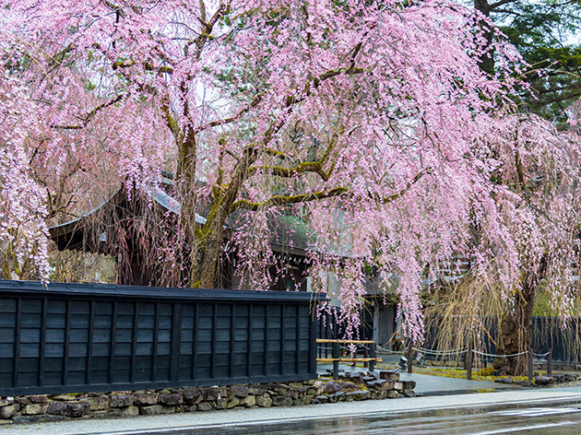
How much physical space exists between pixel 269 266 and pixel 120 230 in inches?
195

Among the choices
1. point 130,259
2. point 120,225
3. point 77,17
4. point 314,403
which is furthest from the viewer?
point 130,259

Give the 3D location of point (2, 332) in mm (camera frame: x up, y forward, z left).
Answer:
(-1483, 7922, 3722)

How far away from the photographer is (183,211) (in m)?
10.9

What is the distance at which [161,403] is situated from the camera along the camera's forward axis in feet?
30.8

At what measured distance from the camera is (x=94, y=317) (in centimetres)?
870

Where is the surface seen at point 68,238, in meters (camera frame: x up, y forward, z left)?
(-0.57, 16.88, 6.10)

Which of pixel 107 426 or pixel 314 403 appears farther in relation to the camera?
pixel 314 403

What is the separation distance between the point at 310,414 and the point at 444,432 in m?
2.58

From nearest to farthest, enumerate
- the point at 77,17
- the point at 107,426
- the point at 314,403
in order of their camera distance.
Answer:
the point at 107,426 → the point at 77,17 → the point at 314,403

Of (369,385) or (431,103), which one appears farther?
(369,385)

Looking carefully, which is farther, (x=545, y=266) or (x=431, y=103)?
(x=545, y=266)

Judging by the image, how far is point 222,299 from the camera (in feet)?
32.4

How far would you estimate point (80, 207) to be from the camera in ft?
47.9

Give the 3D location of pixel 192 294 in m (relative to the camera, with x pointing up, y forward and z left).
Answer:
(-1.20, 9.58, 1.53)

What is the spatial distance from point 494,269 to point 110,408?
964cm

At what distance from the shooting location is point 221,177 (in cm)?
1132

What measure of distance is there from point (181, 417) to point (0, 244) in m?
4.79

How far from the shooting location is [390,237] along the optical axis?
10.4 meters

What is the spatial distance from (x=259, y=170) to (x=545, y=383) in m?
9.82

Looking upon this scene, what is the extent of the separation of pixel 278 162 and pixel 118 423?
5.79 meters

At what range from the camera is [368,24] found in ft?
31.8

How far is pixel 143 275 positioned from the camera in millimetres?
17406
